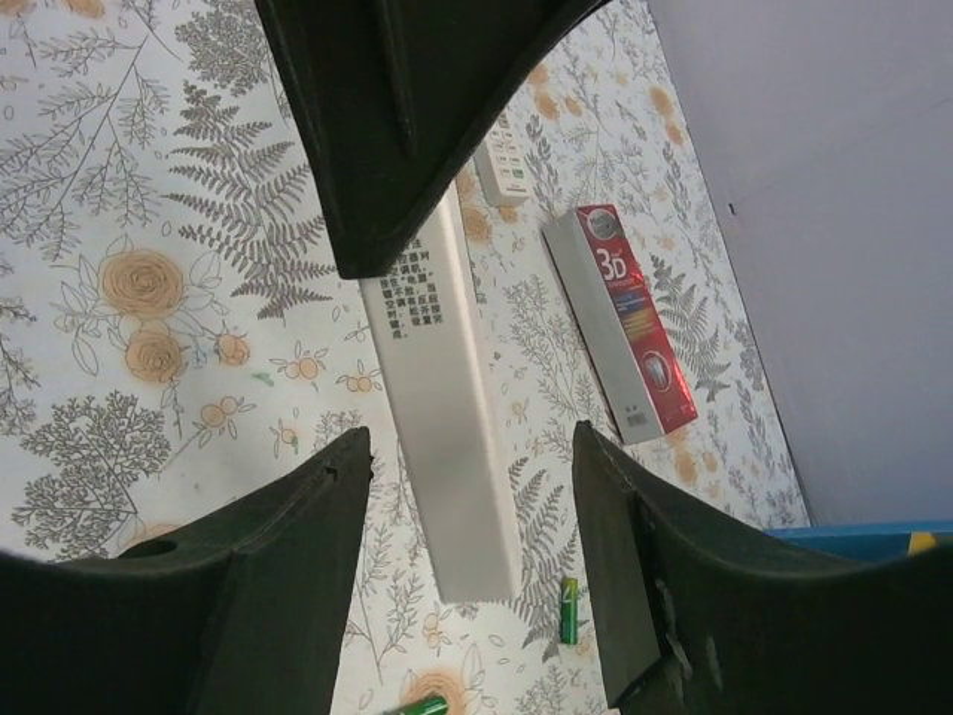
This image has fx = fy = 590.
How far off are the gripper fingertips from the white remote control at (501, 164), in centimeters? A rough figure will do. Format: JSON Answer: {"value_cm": 36}
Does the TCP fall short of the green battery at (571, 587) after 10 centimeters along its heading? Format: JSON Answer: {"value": false}
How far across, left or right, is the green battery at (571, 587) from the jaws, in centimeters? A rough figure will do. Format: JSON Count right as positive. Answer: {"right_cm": 7}
